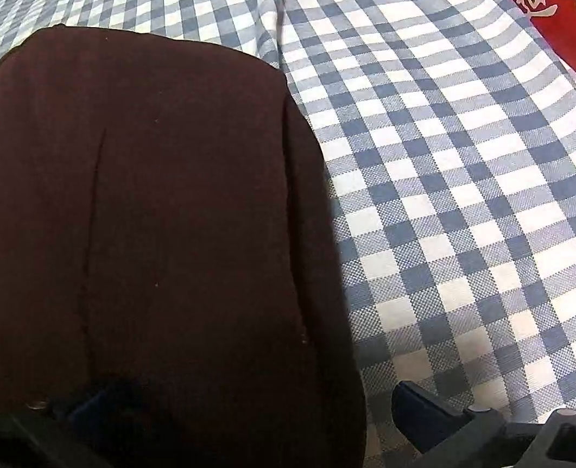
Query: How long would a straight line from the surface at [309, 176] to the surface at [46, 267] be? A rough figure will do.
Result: 11 centimetres
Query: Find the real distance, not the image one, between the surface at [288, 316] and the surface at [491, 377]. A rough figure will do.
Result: 10 centimetres
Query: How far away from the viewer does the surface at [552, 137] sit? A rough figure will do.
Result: 21 centimetres
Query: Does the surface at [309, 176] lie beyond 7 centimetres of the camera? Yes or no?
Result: yes
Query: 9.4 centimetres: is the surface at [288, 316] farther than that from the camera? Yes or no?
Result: yes
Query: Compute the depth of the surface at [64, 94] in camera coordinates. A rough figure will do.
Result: 17 centimetres
